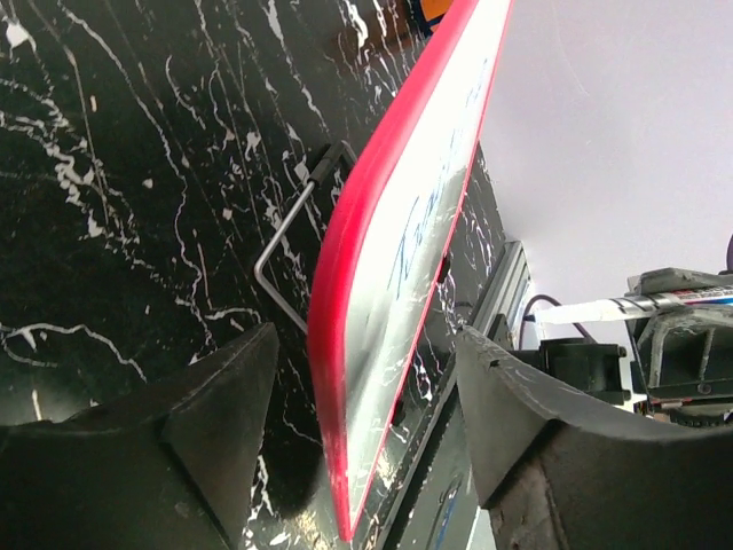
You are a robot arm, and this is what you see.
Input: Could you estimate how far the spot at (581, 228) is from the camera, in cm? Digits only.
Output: 74.3
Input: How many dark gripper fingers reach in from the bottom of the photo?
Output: Two.
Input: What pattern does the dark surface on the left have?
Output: It has irregular white veins and flecks, like marble.
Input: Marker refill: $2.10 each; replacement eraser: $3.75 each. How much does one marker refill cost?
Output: One marker refill costs $2.10.
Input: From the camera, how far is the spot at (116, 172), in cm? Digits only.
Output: 20.7
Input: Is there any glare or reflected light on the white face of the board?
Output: Yes, the white face looks glossy and shows some reflections.
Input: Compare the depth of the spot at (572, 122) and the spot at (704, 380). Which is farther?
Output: spot at (572, 122)
